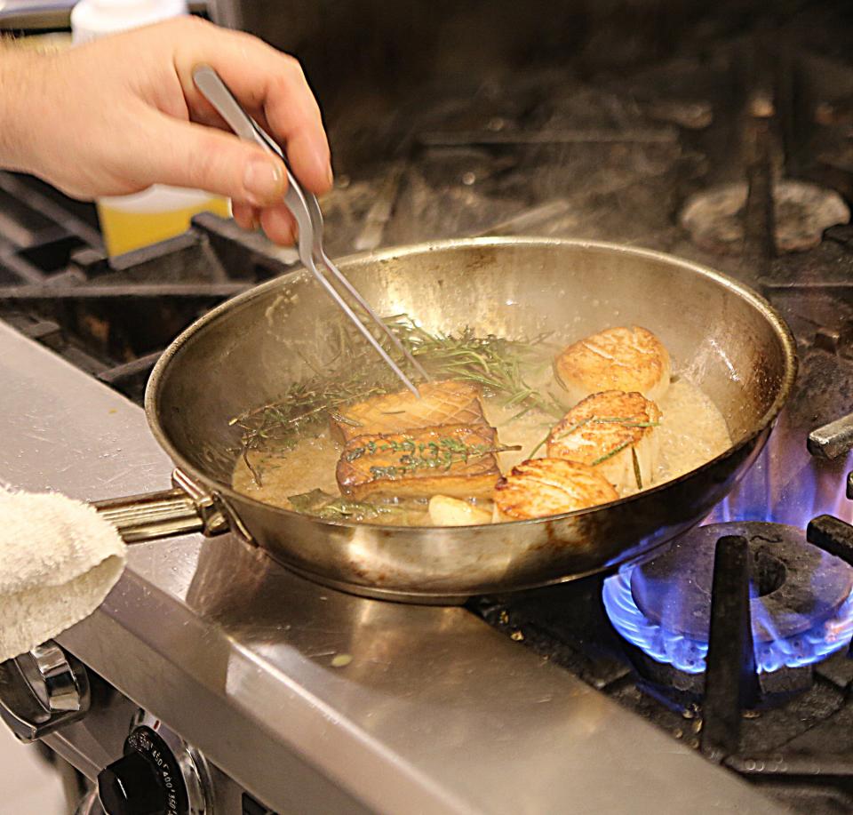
### What's the actual width across the metal tweezers? Reply in plain English.
It's about 1.1 centimetres across.

### From the metal tweezers located at (305, 220), how far is the seared scallop located at (549, 489)? Reply in plain English.
16.2 centimetres or so.

### The seared scallop located at (549, 489) is how far from the camera? Reply in plain English.
Approximately 61.1 centimetres.

### Compute the real length of the seared scallop located at (549, 489). Reply in plain English.
Somewhere around 4.2 centimetres.

### How long does the metal tweezers measure from end to end? Reply in plain English.
Roughly 16.1 centimetres.

### Tell me how far into the scene the metal tweezers sits, measured from the camera. Reply in plain English.
Maybe 68.6 centimetres.

